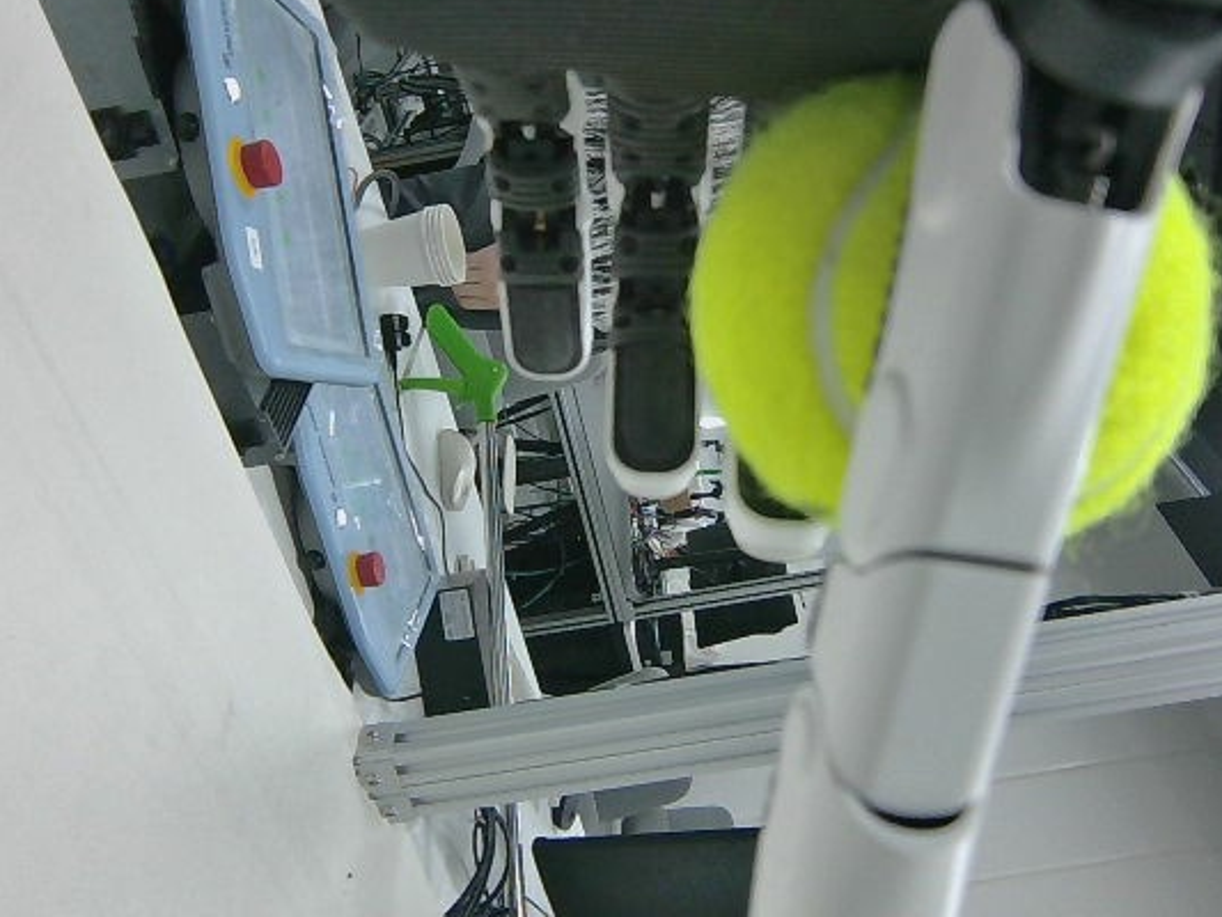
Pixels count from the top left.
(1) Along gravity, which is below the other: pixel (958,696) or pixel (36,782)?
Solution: Pixel (36,782)
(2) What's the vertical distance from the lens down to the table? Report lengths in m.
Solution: 0.281 m
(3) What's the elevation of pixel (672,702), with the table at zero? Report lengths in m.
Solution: 0.209 m
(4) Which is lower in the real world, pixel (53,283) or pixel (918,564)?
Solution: Pixel (53,283)
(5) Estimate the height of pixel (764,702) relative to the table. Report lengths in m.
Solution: 0.266 m
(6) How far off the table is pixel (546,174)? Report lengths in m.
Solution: 0.257 m
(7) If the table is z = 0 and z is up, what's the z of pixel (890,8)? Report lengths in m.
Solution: 0.298 m
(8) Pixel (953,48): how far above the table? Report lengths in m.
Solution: 0.301 m
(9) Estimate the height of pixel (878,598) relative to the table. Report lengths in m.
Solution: 0.289 m
